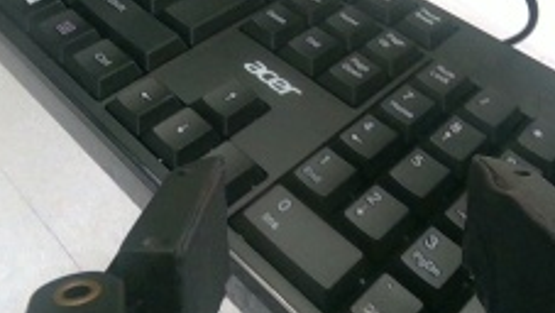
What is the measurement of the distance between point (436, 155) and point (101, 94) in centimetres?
10.7

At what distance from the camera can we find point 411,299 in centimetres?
12.6

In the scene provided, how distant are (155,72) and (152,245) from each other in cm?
11.7

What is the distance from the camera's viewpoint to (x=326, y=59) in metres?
0.18

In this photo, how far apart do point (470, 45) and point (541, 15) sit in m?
0.07

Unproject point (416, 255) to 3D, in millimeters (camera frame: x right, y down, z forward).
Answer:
(36, 25, 133)

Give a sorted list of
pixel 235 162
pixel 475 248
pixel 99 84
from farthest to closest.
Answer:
pixel 99 84, pixel 235 162, pixel 475 248

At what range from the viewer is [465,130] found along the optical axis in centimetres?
16.0

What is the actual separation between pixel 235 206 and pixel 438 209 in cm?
5.6

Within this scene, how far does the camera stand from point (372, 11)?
0.20 m

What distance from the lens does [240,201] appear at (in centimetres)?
14.8

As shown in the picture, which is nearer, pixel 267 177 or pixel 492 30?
pixel 267 177

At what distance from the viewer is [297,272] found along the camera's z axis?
133 mm

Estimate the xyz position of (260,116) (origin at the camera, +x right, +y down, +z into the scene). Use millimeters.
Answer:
(-5, -13, 169)

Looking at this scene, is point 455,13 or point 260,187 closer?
point 260,187

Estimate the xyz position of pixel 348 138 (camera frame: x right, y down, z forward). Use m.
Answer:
(0.021, -0.005, 0.158)

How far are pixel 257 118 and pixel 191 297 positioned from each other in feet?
0.32

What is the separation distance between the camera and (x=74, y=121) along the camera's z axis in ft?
0.59

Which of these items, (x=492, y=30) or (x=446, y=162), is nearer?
(x=446, y=162)

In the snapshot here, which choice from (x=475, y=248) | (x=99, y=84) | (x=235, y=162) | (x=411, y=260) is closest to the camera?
(x=475, y=248)

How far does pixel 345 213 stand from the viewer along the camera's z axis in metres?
0.14

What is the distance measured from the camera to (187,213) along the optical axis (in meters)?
0.08

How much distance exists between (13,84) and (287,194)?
4.76 inches
